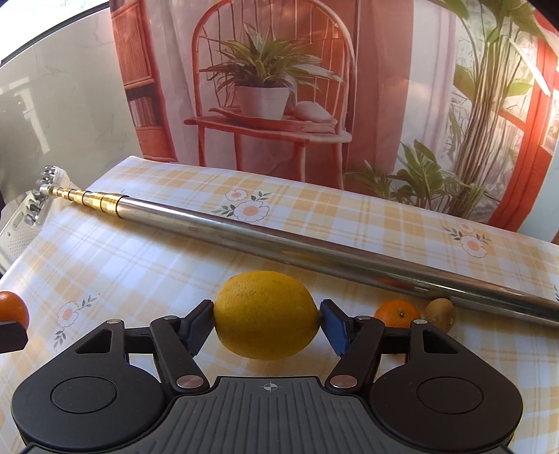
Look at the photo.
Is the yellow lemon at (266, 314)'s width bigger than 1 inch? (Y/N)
Y

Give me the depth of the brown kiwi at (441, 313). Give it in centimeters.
16.1

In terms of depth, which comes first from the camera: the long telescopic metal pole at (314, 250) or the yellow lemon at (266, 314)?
yellow lemon

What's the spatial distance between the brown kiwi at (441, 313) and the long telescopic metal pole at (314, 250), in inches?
4.6

